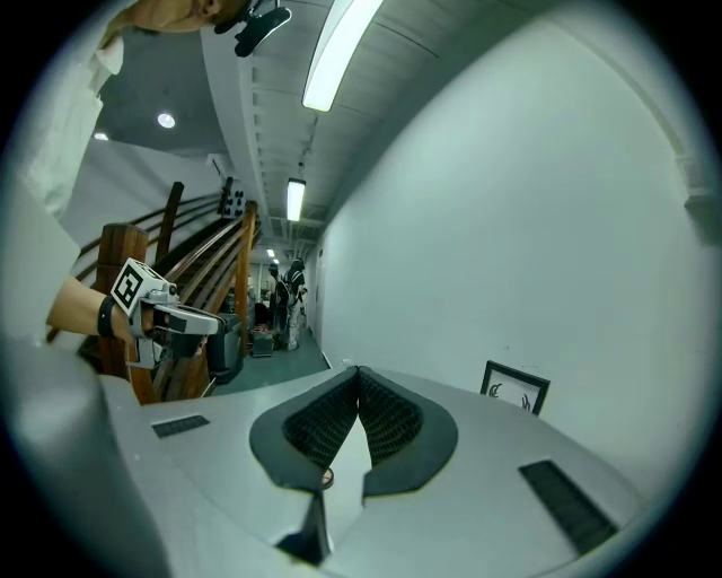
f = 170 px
Pixel (x=473, y=339) has a depth from the camera of 48 cm.
The depth of pixel (x=486, y=237) is 46 cm.
Pixel (x=328, y=259) appears at a camera distance of 253 cm.
